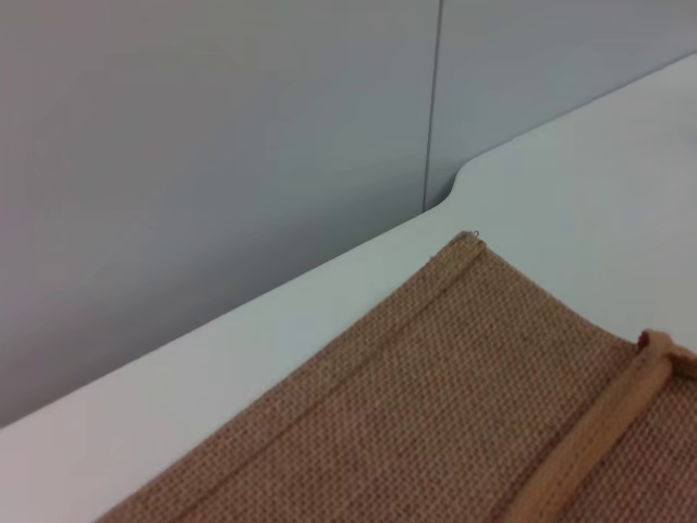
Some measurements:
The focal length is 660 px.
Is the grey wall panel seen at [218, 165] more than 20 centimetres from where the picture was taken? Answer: Yes
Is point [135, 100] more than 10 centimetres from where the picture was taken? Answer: Yes
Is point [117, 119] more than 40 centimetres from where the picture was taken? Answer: No
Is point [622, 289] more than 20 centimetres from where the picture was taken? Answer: Yes
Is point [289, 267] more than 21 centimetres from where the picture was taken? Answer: Yes
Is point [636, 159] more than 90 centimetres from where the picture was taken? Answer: No
